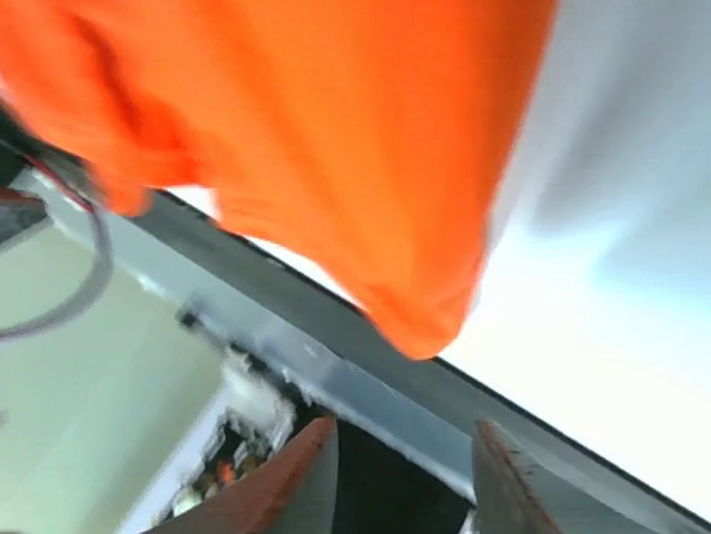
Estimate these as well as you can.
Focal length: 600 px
Q: Hey, is the hand aimed at the orange fabric located at column 346, row 113 to within about 3 centimeters?
A. No
B. Yes
A: A
Q: With 4 centimeters more along my pointing direction, would I still be short of the orange fabric located at column 346, row 113?
A. Yes
B. No
A: A
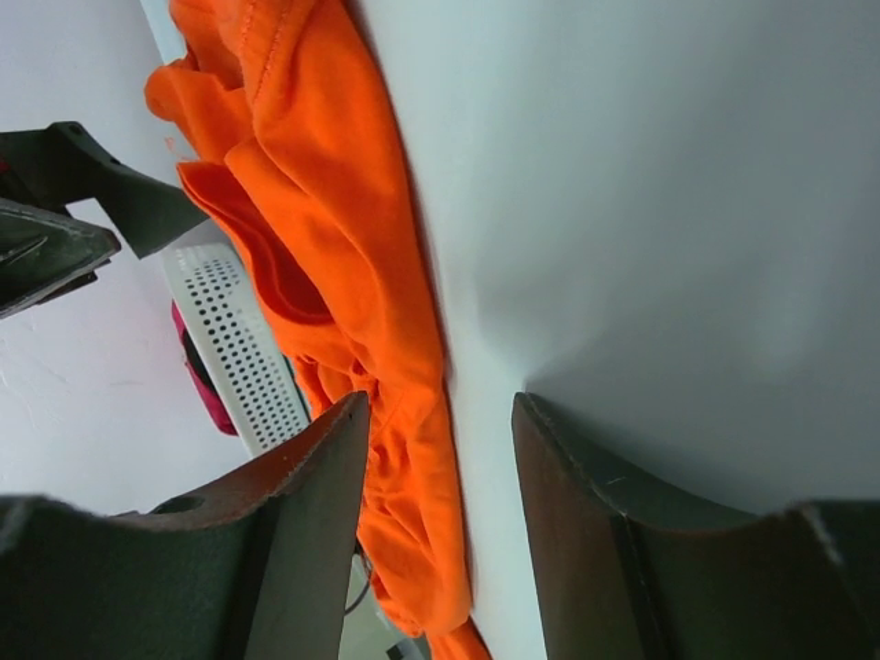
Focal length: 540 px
Q: Hey, is the hand aimed at the orange fabric located at column 277, row 96 to within about 4 centimeters?
A. No
B. Yes
A: A
Q: With 5.2 centimeters more along my pointing direction, would I still be short of the orange fabric located at column 277, row 96?
A. Yes
B. No
A: A
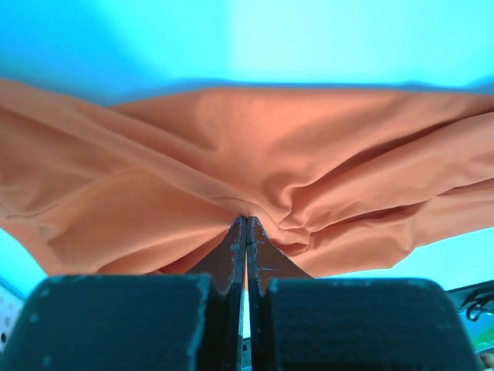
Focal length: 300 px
Q: With 7 centimeters more along my pointing direction, would I still be short of the orange fabric located at column 353, row 178?
A. Yes
B. No
A: B
